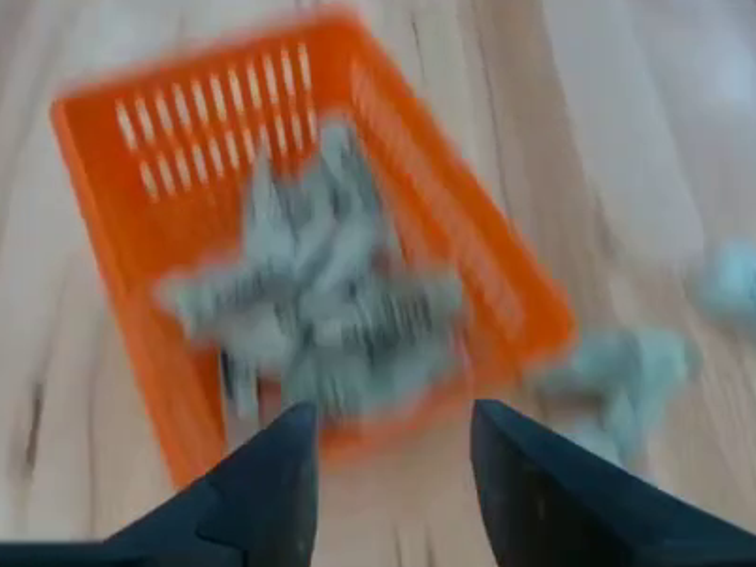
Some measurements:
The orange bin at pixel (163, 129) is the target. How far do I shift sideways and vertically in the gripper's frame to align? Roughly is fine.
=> Left 8 centimeters, then up 5 centimeters.
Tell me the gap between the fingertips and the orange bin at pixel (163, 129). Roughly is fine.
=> 17 centimeters.
